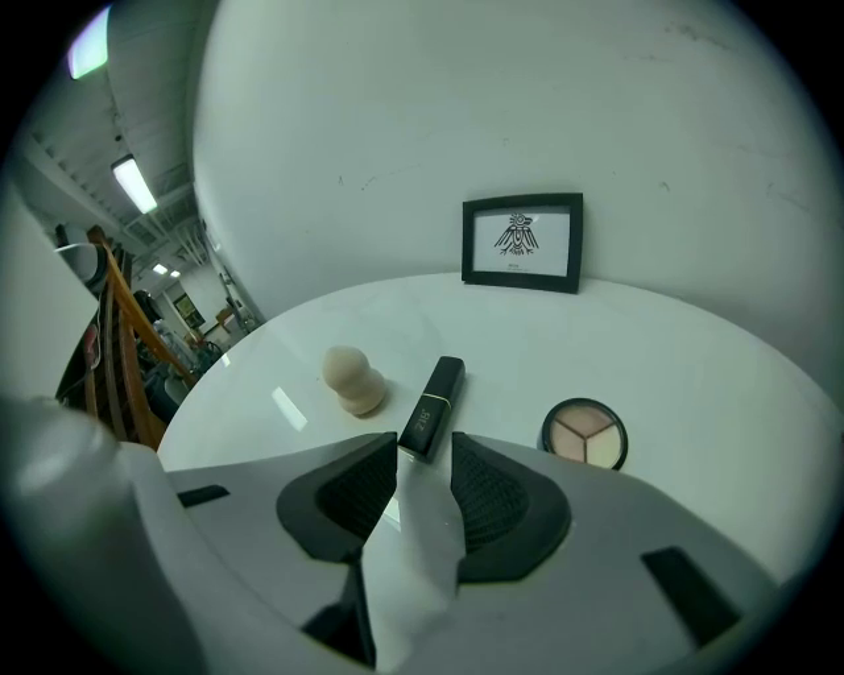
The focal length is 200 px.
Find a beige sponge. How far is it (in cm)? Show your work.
Location: (352, 381)
Edges: (335, 392), (370, 364)
Span in the image = √((370 − 335)² + (392 − 364)²) = 45 px
True span ≈ 3.2 cm
Distance from the camera = focal length × true span ÷ span in the image = 200 × 3.2 ÷ 45 = 14.2 cm
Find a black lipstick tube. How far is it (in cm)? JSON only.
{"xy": [434, 404], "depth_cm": 12.2}
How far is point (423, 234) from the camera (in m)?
0.319
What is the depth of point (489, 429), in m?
0.119
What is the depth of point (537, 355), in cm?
15.3
